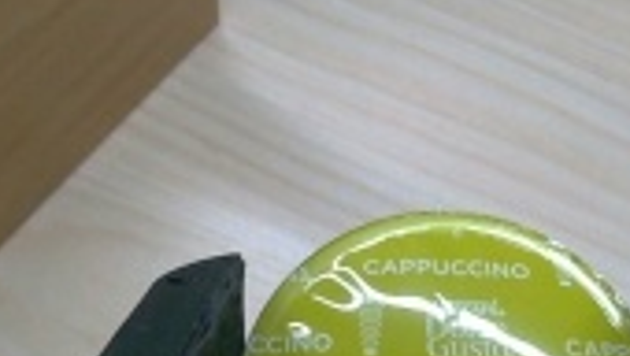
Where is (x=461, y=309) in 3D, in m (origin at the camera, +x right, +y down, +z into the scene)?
(0.016, 0.014, 0.086)

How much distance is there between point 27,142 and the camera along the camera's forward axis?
184 mm

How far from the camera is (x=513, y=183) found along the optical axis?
8.19 inches

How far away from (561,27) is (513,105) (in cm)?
3.7

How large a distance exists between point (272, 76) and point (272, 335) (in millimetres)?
146

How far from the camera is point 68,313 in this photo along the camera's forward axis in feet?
0.599

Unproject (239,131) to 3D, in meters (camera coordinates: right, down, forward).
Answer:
(-0.019, -0.012, 0.215)

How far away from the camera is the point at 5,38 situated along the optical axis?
0.165 metres

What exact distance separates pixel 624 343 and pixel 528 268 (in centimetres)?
1.3

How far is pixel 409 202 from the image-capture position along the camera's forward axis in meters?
0.203

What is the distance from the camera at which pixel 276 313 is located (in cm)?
8.9

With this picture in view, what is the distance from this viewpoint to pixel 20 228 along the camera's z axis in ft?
0.640

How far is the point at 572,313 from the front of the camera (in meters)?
0.086

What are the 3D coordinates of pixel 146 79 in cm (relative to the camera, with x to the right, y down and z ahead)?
(-4.3, -2.5, 21.6)

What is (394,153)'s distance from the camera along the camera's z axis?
21.2 centimetres

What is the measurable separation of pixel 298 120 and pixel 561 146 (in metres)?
0.071

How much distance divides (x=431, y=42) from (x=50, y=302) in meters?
0.127
